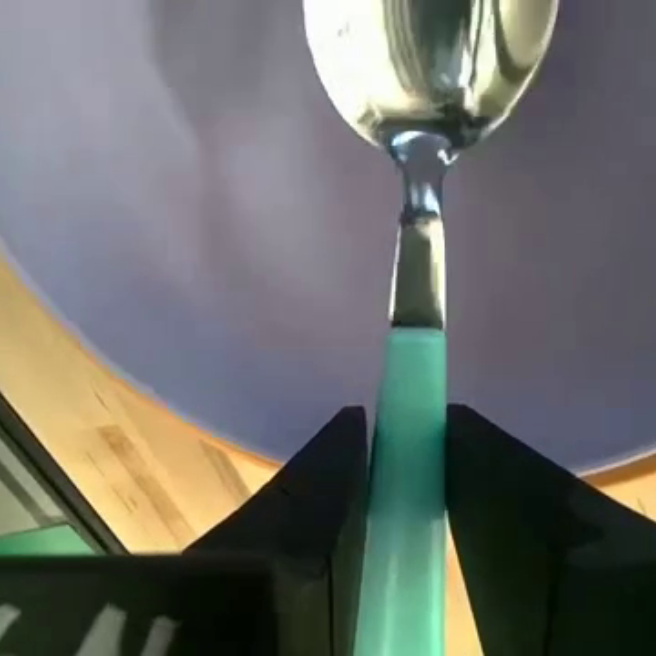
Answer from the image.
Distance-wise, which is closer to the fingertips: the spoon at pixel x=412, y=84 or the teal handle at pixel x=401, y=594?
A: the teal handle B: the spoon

A

